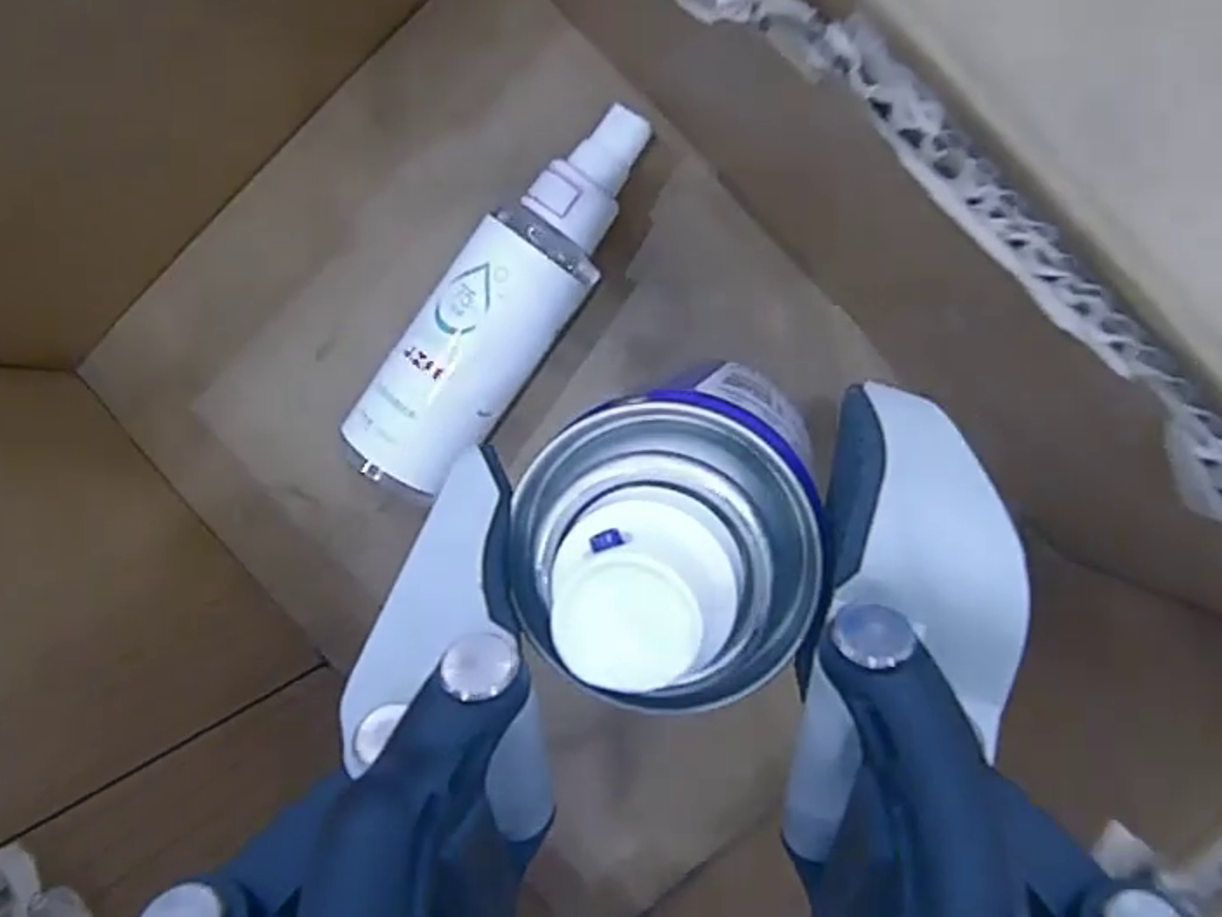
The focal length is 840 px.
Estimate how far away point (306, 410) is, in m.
0.295
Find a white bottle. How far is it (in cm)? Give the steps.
Pixel: (521, 273)
Endpoints: (379, 477), (636, 114)
Apparent size = sqrt((636 - 379)^2 + (477 - 114)^2) = 445 px
True size: about 14.2 cm
Depth = focal length * true size / apparent size = 840 * 14.2 / 445 = 26.8 cm
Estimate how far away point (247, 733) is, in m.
0.242
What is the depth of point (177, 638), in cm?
25.0
